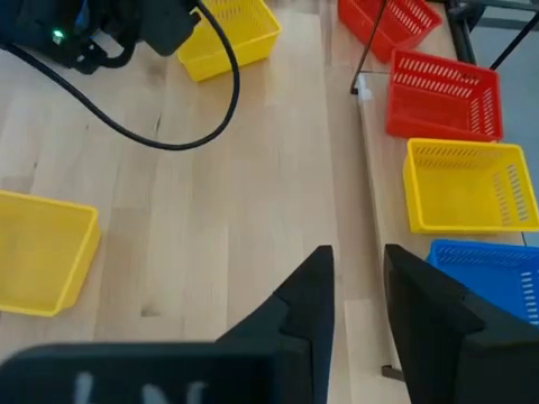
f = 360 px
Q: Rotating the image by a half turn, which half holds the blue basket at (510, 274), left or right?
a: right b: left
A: b
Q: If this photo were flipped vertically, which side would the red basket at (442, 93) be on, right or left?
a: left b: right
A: b
